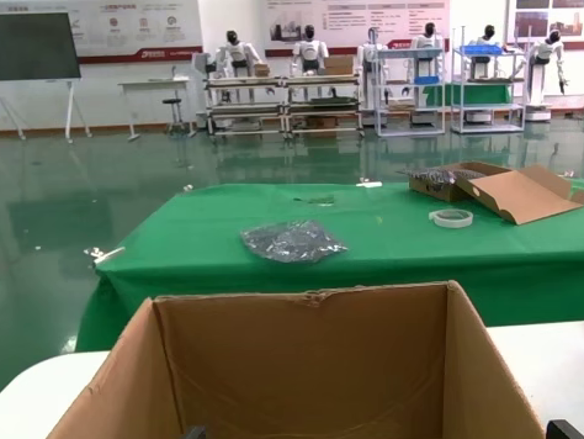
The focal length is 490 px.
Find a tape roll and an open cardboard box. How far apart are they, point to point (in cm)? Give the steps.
Tape roll: pixel (450, 218), depth ≈ 108.3 cm
Open cardboard box: pixel (505, 186), depth ≈ 117.1 cm
Gap across the image ≈ 17.1 cm
Depth gap = 117.1 − 108.3 = 8.8 cm
Distance = √(gap across the image² + depth gap²) = √(17.1² + 8.8²) = 19.2 cm
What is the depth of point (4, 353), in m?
2.138
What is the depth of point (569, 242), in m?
0.941
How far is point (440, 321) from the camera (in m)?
0.388
